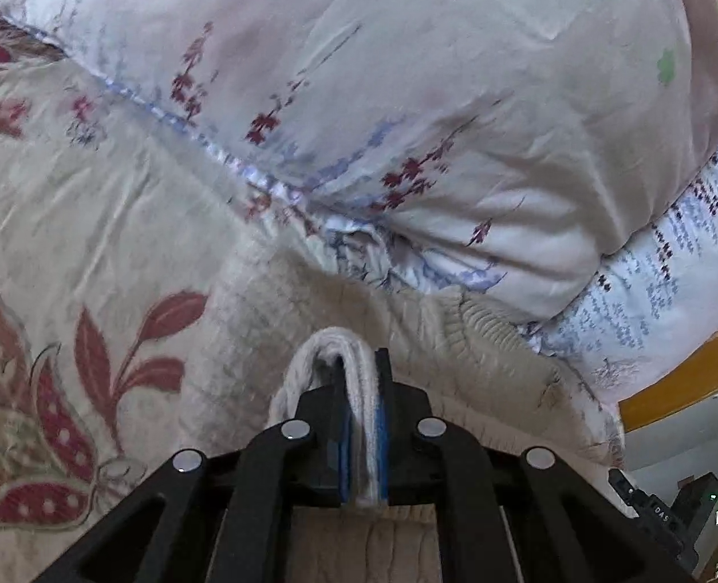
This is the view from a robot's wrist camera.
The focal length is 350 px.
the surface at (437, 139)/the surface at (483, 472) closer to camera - The surface at (483, 472).
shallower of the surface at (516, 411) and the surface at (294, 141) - The surface at (294, 141).
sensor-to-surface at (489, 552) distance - 0.045 m.
